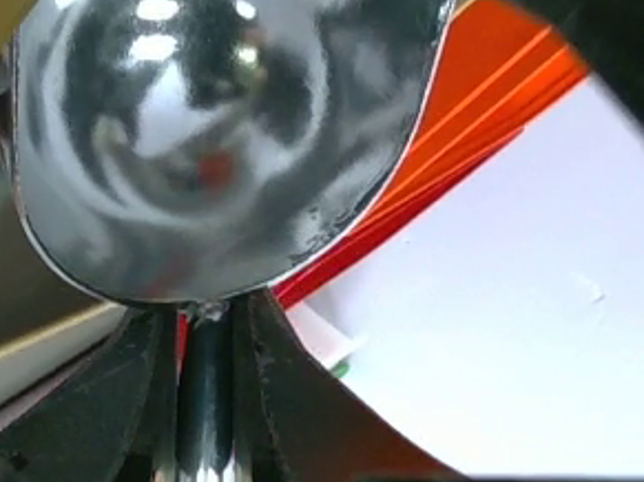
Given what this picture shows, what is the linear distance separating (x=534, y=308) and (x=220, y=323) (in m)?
0.549

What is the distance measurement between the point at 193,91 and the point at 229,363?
4.0 centimetres

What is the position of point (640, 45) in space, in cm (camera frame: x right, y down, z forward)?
(3.7, -2.3, 10.5)

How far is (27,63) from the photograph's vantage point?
103 mm

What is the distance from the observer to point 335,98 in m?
0.127

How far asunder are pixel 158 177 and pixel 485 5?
6.78 inches

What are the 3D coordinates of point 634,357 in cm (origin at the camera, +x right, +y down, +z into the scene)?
(20.5, 7.6, 60.6)

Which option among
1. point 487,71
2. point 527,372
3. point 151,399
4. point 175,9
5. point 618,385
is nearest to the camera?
point 151,399

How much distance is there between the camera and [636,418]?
0.624 metres

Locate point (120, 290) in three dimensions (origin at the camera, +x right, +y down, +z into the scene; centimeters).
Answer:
(-2.8, 0.7, 11.9)

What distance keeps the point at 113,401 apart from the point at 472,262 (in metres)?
0.582

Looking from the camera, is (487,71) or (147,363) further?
(487,71)

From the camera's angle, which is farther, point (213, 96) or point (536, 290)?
point (536, 290)

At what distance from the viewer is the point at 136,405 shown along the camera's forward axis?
88 mm

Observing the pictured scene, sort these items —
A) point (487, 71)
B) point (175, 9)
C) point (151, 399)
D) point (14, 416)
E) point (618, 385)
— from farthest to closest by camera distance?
point (618, 385)
point (14, 416)
point (487, 71)
point (175, 9)
point (151, 399)

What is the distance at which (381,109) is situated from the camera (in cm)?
12.8

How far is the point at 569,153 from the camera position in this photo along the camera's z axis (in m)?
0.573

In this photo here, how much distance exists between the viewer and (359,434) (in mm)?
84

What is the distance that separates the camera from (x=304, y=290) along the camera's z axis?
1.943ft

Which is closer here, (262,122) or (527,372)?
(262,122)

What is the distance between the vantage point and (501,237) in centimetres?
63.2

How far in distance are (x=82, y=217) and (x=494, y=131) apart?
0.360 metres

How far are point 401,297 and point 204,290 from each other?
59.4cm
